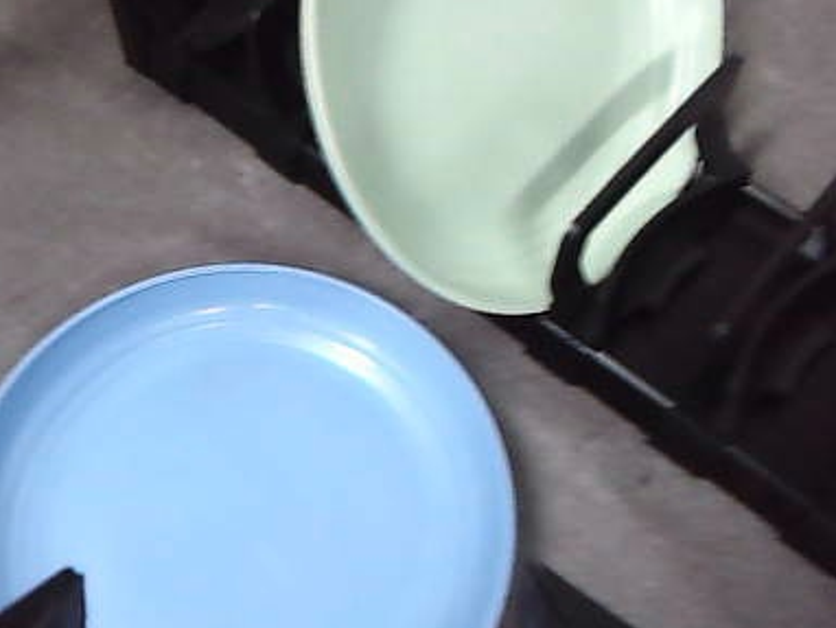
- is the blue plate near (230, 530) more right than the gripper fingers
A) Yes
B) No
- B
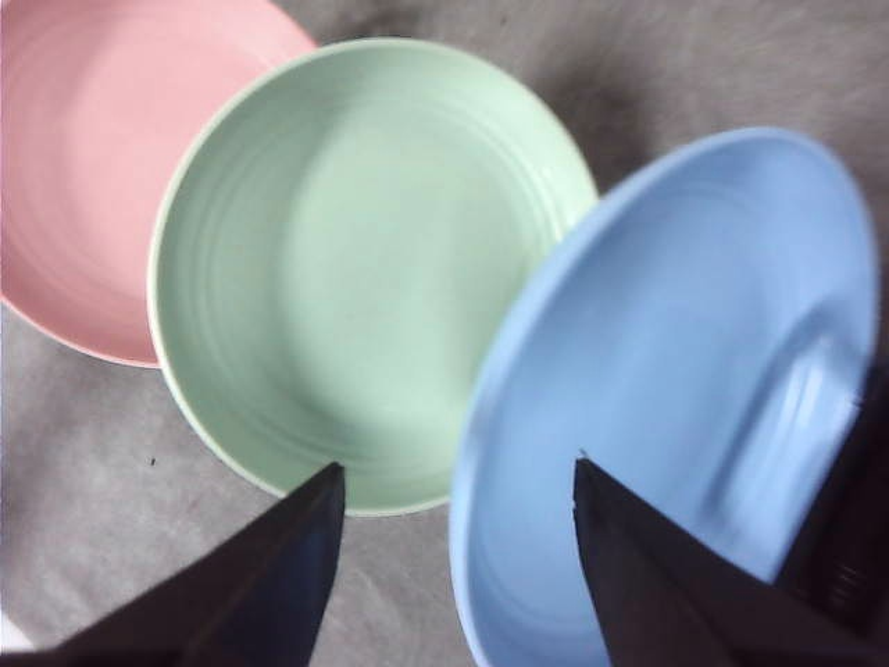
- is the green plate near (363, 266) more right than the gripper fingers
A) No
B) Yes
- A
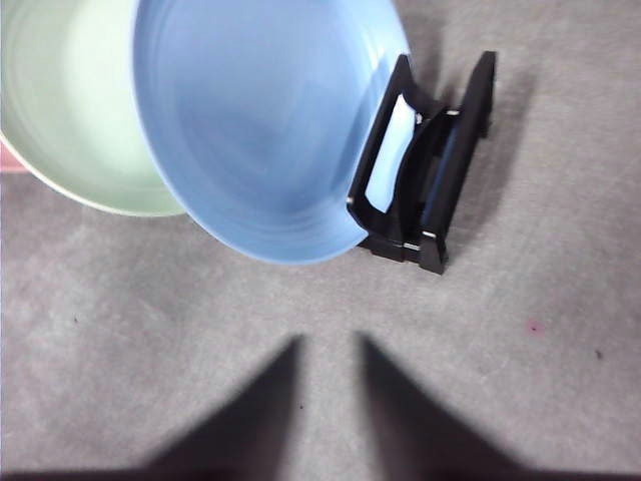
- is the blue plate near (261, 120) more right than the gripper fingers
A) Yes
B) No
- B
